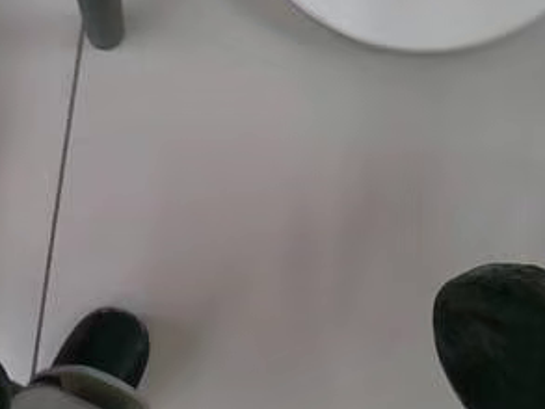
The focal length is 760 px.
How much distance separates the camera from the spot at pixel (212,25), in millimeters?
It's 624 mm away.
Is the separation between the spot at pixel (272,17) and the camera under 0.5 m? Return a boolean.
false
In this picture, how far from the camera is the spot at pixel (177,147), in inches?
It's 24.2 in away.
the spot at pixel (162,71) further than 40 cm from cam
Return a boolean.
true
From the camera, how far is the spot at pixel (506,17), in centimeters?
It's 62.1 cm away.
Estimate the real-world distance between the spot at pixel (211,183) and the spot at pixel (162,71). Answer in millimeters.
98 mm
